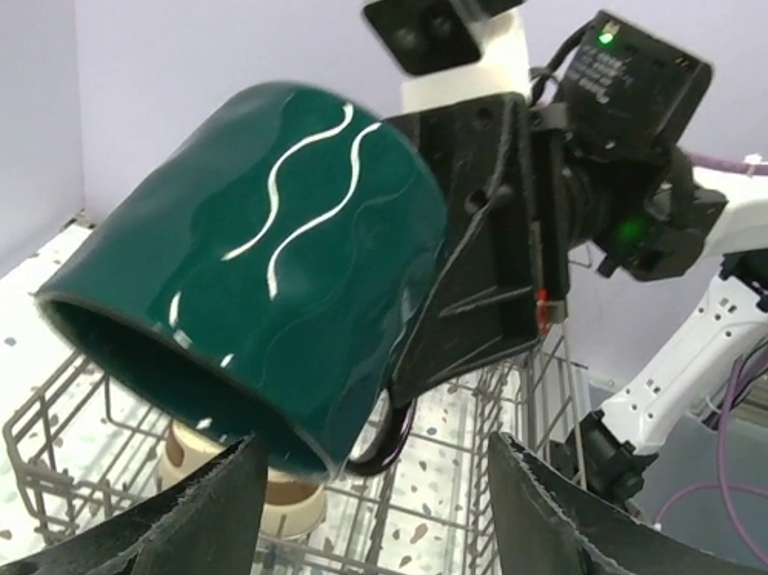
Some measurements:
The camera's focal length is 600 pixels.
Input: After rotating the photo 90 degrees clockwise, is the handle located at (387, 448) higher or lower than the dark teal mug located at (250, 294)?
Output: lower
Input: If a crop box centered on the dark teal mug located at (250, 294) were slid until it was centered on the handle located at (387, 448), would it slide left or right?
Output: right
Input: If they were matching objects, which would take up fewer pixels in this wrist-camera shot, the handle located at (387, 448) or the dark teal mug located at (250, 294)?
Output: the handle
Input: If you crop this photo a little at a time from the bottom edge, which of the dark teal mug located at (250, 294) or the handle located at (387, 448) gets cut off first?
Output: the handle
